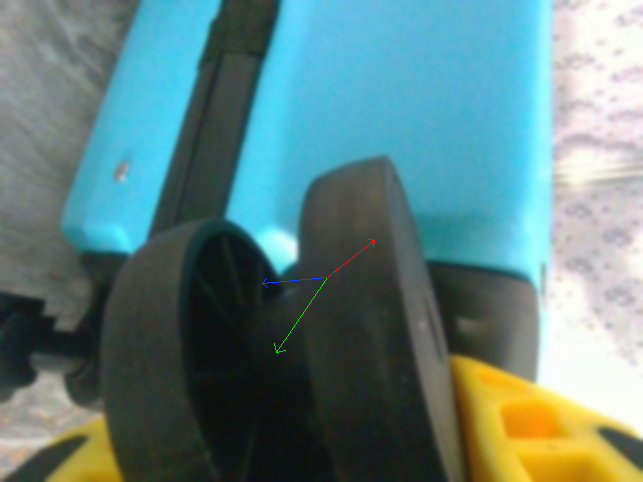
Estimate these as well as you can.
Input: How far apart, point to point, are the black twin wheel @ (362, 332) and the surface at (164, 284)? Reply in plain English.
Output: The distance of the black twin wheel @ (362, 332) from the surface at (164, 284) is about 1.3 inches.
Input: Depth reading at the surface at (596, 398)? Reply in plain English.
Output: Relative to the camera, the surface at (596, 398) sits at a depth of 28.8 inches.
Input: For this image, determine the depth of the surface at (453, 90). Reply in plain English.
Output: The surface at (453, 90) is at a depth of 5.8 inches.
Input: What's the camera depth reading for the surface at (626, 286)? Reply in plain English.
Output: The distance between the camera and the surface at (626, 286) comes out to 29.3 inches.
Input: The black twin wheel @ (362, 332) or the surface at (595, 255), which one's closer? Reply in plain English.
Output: Of the black twin wheel @ (362, 332) and the surface at (595, 255), the one nearer the lens is the black twin wheel @ (362, 332).
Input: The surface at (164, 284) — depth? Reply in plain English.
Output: As far as I can tell, the surface at (164, 284) is 2.4 inches from the camera.
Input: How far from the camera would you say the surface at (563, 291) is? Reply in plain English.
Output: The camera is separated from the surface at (563, 291) by 31.5 inches.
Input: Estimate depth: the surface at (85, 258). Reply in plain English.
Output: Along the camera's viewing axis, the surface at (85, 258) is 8.3 inches out.
